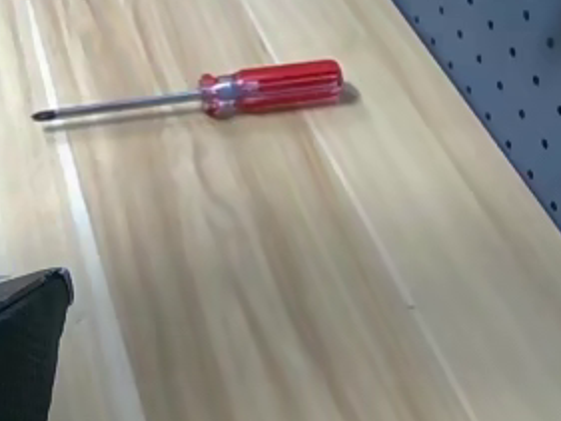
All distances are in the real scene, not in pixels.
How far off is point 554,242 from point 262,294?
0.505ft

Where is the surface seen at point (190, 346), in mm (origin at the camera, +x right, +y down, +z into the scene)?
(-40, 61, 352)

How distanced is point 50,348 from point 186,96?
354 millimetres

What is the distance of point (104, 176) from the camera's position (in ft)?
1.34

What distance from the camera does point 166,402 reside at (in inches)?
13.19

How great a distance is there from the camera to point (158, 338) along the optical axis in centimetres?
35.4

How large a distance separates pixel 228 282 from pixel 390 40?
20.9 centimetres

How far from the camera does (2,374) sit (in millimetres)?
81

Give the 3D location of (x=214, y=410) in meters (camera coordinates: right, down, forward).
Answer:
(-0.028, 0.085, 0.335)

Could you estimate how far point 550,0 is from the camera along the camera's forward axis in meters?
0.38

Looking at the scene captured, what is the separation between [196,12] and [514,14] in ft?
0.66

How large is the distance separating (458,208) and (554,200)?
0.05 m

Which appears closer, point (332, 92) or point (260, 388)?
point (260, 388)

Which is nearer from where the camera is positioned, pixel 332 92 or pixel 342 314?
pixel 342 314

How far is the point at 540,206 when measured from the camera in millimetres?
419

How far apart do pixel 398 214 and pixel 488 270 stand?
5.3 cm

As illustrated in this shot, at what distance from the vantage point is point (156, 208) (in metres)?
0.40

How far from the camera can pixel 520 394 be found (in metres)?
0.35

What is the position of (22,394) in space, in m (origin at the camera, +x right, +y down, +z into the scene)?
(-0.029, 0.021, 0.087)

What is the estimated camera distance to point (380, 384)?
34.7 centimetres
